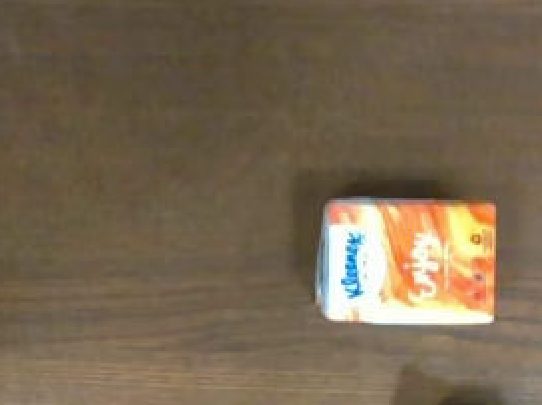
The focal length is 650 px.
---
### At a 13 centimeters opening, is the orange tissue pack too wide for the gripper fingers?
No.

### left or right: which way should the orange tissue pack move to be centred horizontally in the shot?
Left.

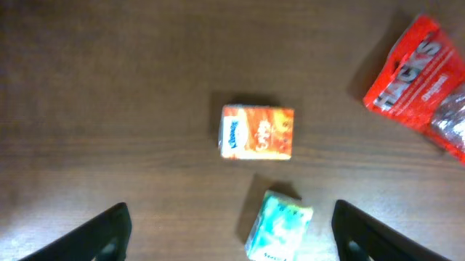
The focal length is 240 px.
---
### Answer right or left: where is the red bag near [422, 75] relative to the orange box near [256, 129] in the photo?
Right.

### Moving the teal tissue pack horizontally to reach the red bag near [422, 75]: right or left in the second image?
Right.

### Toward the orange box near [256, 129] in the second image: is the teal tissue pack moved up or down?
Up.

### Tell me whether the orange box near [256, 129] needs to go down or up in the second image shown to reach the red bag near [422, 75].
Up.

